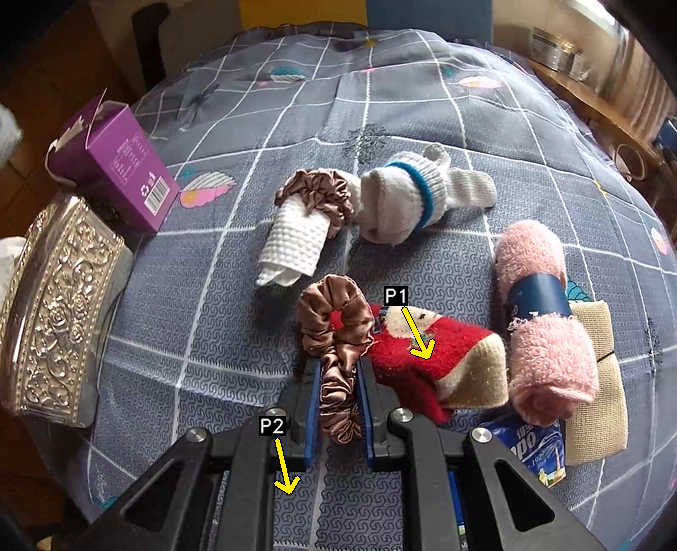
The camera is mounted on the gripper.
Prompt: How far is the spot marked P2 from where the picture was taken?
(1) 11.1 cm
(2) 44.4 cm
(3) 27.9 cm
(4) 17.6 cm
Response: (1)

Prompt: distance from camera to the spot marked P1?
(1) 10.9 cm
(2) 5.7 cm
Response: (1)

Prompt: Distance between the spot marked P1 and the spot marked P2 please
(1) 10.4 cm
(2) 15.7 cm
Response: (1)

